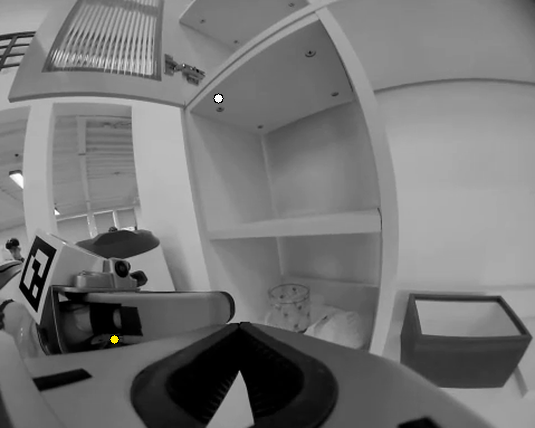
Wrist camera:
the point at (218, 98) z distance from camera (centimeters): 26.8
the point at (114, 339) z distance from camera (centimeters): 6.6
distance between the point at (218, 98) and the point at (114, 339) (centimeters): 35.3
